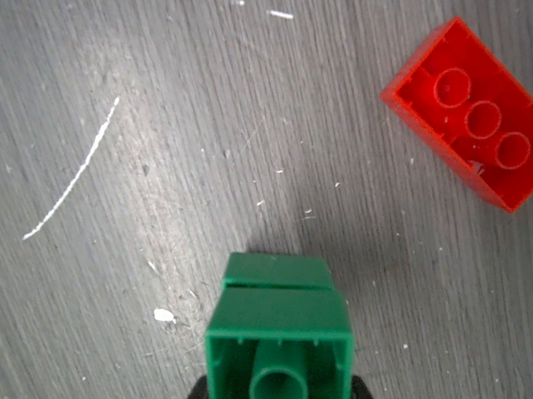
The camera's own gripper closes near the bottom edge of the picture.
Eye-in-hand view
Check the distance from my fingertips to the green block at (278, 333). Roughly 33 millimeters.
